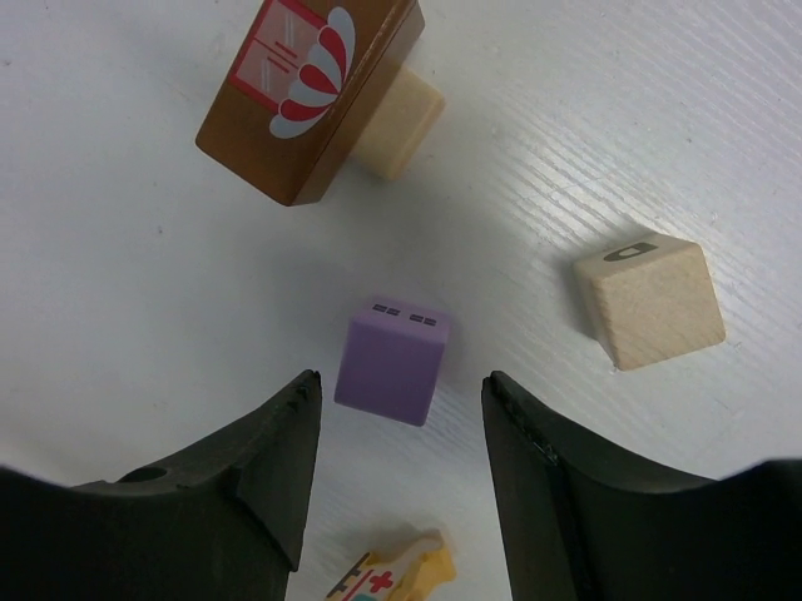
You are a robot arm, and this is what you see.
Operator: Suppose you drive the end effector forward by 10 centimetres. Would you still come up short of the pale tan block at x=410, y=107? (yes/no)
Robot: No
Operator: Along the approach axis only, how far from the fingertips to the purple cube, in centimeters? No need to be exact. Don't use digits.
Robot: One centimetre
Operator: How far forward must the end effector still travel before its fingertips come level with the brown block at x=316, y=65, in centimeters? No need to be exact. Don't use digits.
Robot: Four centimetres
